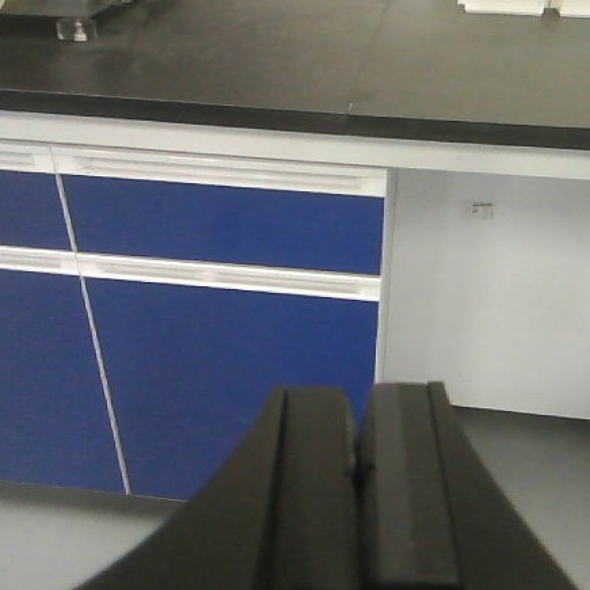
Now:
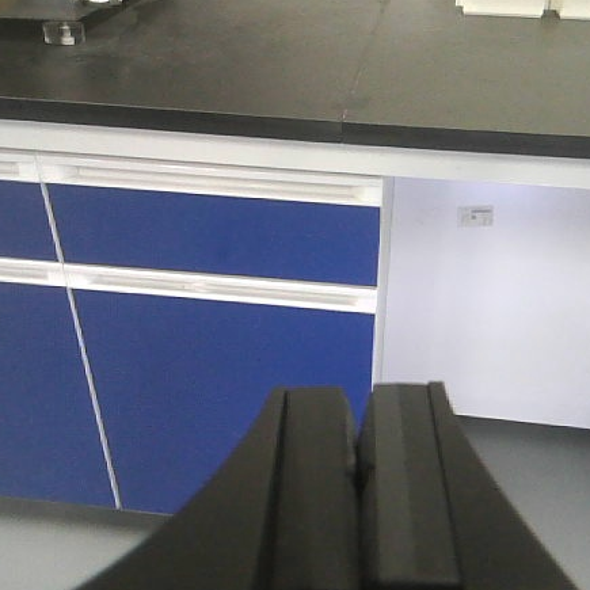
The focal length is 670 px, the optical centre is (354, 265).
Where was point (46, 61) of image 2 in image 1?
[59, 57]
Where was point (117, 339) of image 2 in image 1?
[127, 327]
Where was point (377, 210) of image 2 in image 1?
[381, 201]
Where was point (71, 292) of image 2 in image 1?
[84, 281]
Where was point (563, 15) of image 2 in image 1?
[563, 13]
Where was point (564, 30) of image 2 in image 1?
[564, 28]
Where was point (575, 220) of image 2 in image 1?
[575, 213]
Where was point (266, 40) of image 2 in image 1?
[272, 36]
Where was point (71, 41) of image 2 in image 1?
[83, 37]
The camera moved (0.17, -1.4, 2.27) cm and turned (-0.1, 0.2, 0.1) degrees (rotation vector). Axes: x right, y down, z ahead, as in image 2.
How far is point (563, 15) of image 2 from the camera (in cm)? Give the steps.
In image 1: (563, 13)
Lens distortion: small
With the camera's turn undone = (563, 13) rotated by (0.1, -0.2, -0.1) degrees = (560, 12)
Shift in x = 560 − 563 = -3 px, too small to triangulate
Estimated depth ≈ 110.3 cm
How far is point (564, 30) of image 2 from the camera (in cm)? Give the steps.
In image 1: (564, 28)
Lens distortion: small
With the camera's turn undone = (564, 28) rotated by (0.1, -0.2, -0.1) degrees = (561, 27)
Shift in x = 561 − 564 = -3 px, too small to triangulate
Estimated depth ≈ 104.3 cm
